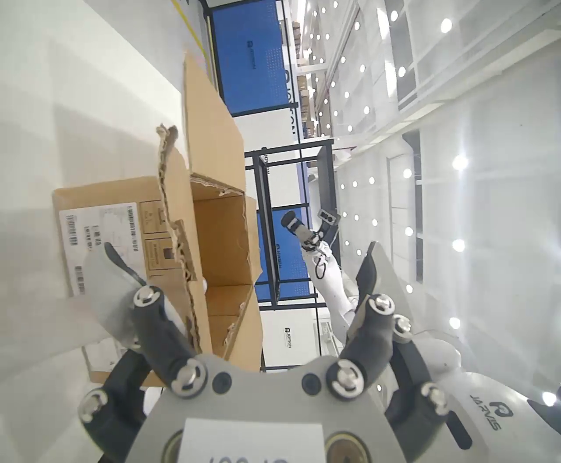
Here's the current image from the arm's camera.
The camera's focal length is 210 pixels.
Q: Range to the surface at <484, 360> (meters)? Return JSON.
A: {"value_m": 3.67}
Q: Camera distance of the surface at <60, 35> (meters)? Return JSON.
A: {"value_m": 0.21}
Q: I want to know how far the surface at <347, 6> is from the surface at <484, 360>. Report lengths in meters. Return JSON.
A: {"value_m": 7.24}
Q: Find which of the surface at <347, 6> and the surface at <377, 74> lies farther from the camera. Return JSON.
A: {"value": "surface at <377, 74>"}
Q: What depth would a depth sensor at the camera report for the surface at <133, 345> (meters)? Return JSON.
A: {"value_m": 0.08}
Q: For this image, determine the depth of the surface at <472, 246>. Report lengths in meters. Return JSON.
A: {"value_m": 4.08}
